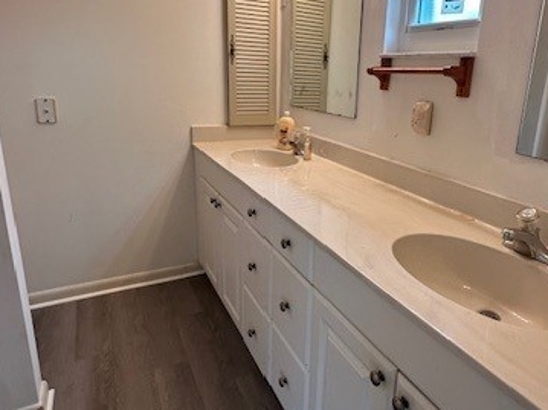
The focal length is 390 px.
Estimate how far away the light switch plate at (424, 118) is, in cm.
131.4
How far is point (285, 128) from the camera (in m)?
2.033
